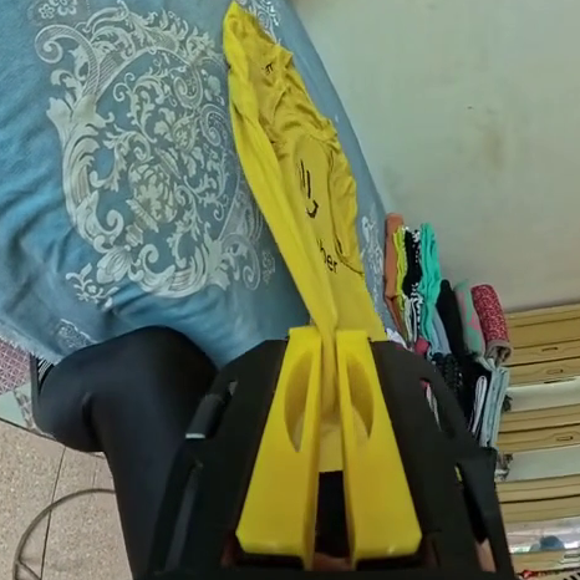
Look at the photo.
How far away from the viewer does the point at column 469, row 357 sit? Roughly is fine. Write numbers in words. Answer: one hundred fifty-six centimetres
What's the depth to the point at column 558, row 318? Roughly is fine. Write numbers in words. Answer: one hundred ninety-five centimetres
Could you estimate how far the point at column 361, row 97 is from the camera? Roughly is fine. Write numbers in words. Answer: one hundred twenty-nine centimetres
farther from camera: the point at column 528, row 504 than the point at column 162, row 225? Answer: yes
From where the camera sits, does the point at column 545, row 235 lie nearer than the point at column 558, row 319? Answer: yes
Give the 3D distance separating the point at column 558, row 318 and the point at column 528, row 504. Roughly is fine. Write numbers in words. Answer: one hundred twenty-eight centimetres
